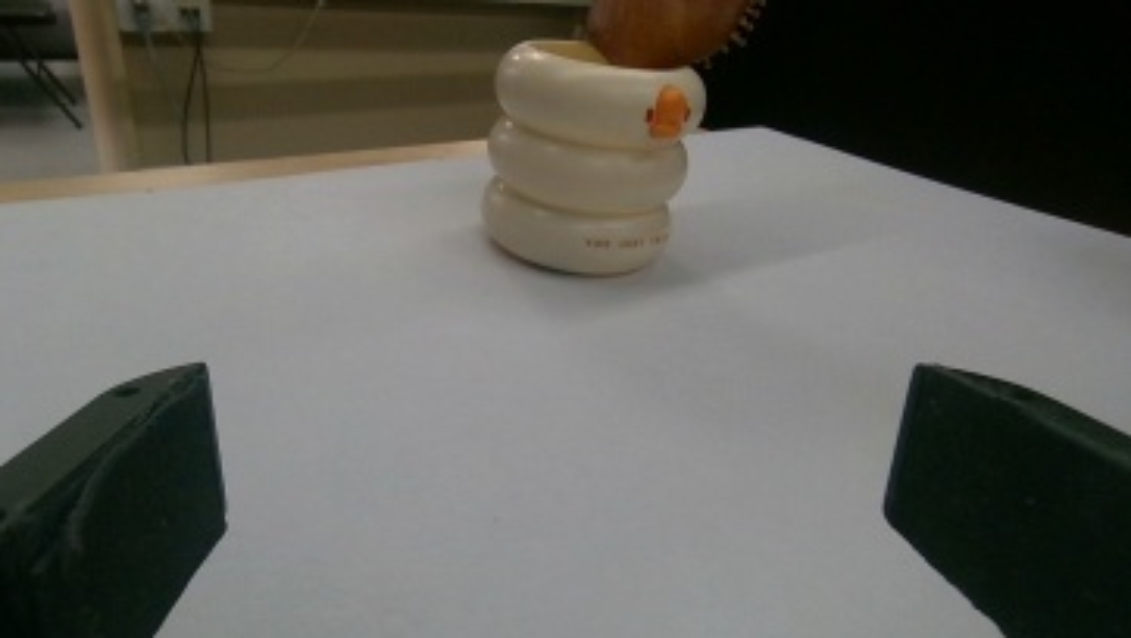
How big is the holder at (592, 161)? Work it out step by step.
Real size ≈ 10.0 cm
Edges: (554, 270), (608, 58)
Size in pixels = √((608 − 554)² + (270 − 58)²) = 219 px
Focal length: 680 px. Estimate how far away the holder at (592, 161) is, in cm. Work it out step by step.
Depth = focal length × real size ÷ size in pixels = 680 × 10.0 ÷ 219 = 31.1 cm
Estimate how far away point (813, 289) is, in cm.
36.7
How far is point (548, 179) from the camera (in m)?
0.324
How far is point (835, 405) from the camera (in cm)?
27.2
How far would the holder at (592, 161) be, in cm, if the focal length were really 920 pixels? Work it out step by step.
Depth = focal length × real size ÷ size in pixels = 920 × 10.0 ÷ 219 = 42.0 cm
